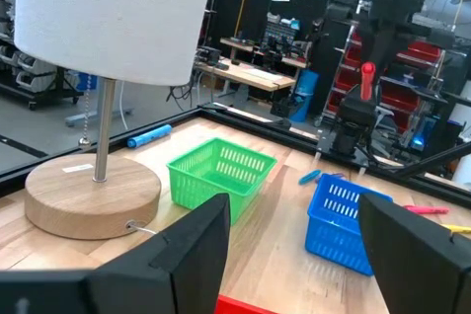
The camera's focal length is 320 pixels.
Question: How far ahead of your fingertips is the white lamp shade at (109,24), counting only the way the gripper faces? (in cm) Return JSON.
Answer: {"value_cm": 18.5}

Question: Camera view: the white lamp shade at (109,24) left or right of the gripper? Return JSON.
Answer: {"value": "left"}

